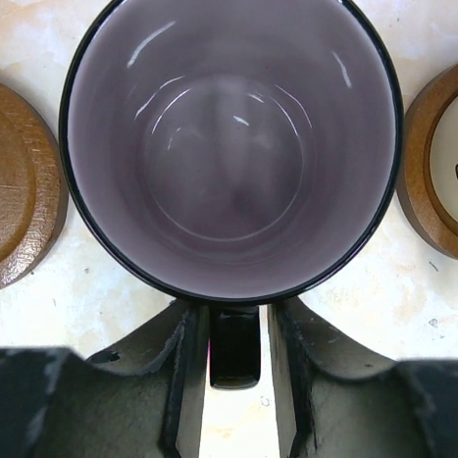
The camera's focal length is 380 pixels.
How far must the fingertips go to be at the purple mug seen at [232, 147]?
Answer:
5.5 centimetres
